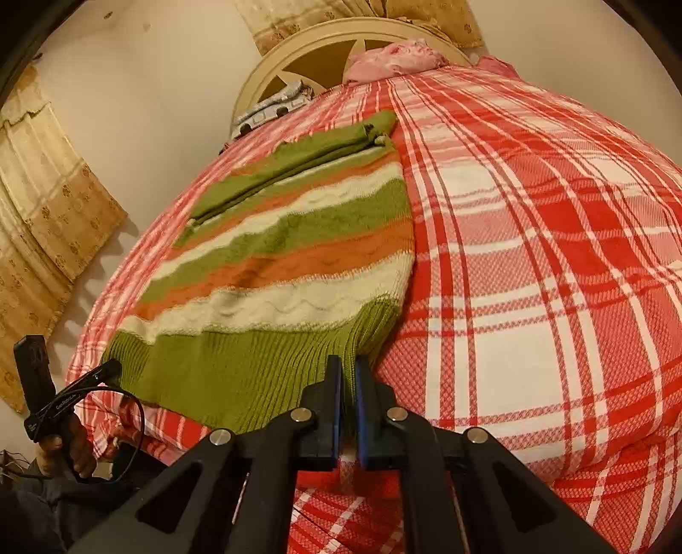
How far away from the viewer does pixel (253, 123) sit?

134.6 centimeters

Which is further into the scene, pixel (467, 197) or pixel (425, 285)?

Pixel (467, 197)

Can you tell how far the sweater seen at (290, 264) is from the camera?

21.2 centimeters

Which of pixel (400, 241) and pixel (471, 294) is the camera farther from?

Pixel (400, 241)

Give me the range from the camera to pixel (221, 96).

148.0 centimeters

